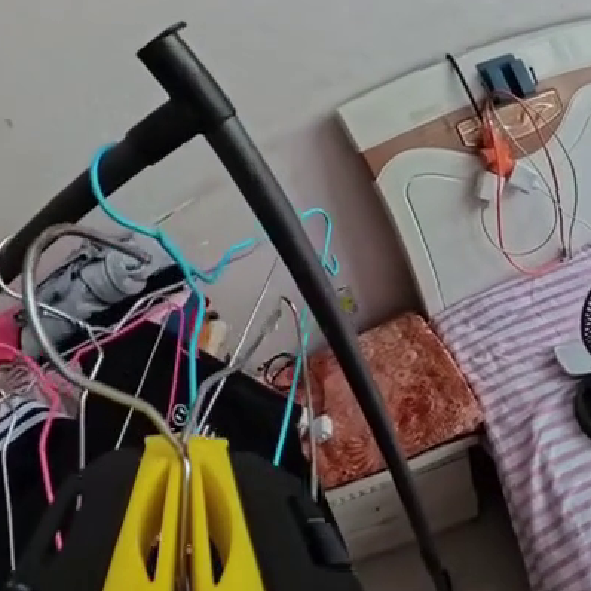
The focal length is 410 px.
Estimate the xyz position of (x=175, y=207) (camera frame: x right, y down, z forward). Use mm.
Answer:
(-257, -208, 931)

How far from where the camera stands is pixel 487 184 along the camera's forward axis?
0.86 m

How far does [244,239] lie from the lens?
99.9 cm

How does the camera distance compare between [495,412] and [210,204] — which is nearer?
[495,412]

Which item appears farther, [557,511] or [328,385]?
[328,385]

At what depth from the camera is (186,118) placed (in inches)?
8.59

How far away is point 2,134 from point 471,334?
3.636ft

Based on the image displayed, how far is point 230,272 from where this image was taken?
1.02 meters

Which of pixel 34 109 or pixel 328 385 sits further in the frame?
pixel 328 385

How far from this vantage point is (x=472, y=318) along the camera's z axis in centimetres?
96.1

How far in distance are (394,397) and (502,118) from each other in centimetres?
63.8

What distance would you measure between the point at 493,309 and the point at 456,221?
0.21m

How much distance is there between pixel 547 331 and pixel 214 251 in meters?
0.76

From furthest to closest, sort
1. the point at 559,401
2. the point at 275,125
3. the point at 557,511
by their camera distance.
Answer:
1. the point at 275,125
2. the point at 559,401
3. the point at 557,511

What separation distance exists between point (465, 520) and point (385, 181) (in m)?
0.91

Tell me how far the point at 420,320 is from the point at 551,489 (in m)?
0.50

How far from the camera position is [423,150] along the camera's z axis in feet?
2.84

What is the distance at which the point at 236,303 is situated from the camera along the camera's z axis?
1041 millimetres

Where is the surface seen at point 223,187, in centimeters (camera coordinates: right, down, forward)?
(-14.8, -24.2, 93.1)

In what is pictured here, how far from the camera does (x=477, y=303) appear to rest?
0.98 meters

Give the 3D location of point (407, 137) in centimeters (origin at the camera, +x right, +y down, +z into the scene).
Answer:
(23.5, -32.8, 85.8)

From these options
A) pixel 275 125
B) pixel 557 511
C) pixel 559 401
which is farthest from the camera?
pixel 275 125

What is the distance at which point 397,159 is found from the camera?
0.87 meters
